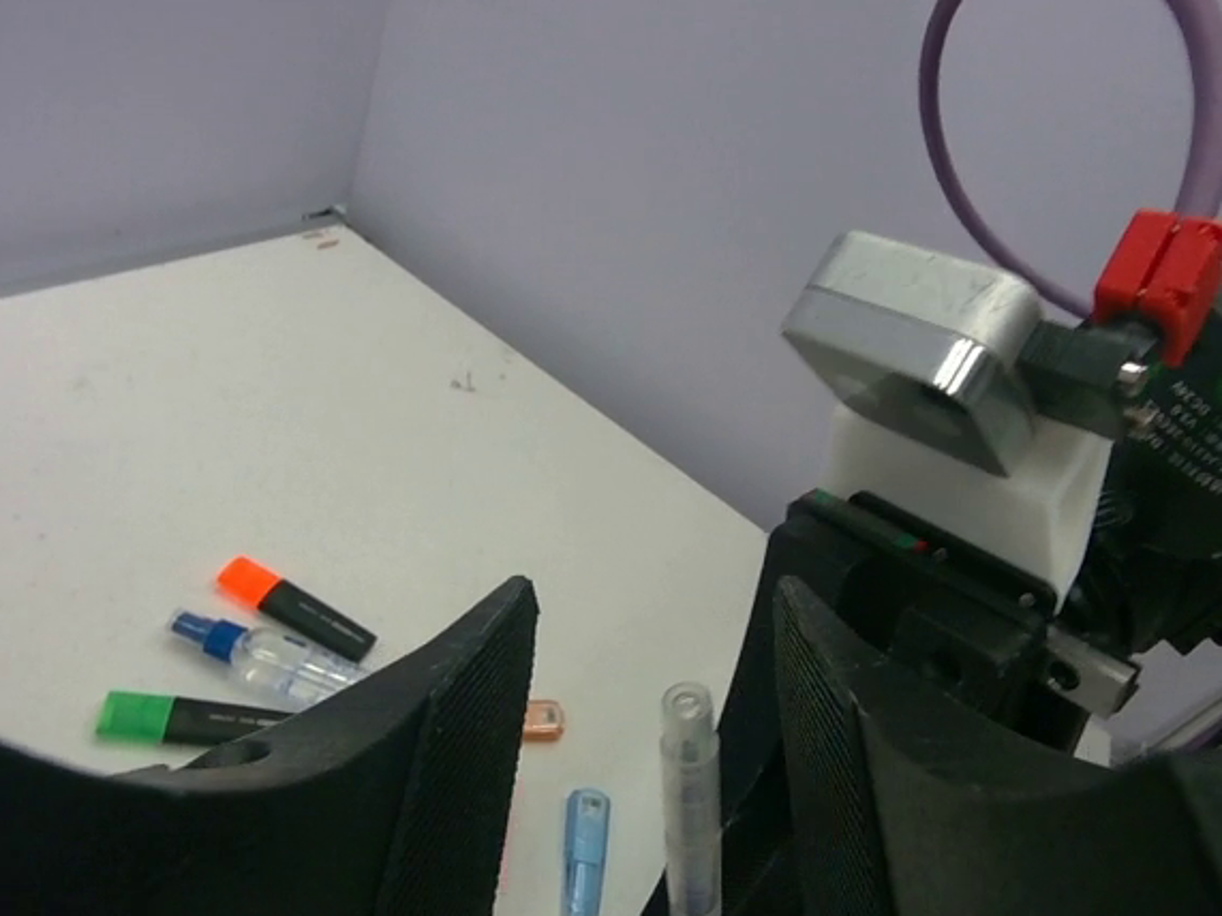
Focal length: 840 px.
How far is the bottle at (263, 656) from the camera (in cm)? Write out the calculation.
True size ≈ 3.8 cm
Opposite edges: (251, 686), (275, 632)
Apparent size = √((275 - 251)² + (686 - 632)²) = 59 px
Distance from the camera = focal length × true size / apparent size = 840 × 3.8 / 59 = 54.1 cm
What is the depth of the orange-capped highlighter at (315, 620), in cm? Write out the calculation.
True size ≈ 10.6 cm
Opposite edges: (225, 568), (367, 651)
Apparent size = √((367 - 225)² + (651 - 568)²) = 164 px
Distance from the camera = focal length × true size / apparent size = 840 × 10.6 / 164 = 54.3 cm
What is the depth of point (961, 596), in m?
0.16
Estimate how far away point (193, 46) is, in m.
0.69
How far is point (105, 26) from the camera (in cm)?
61.7
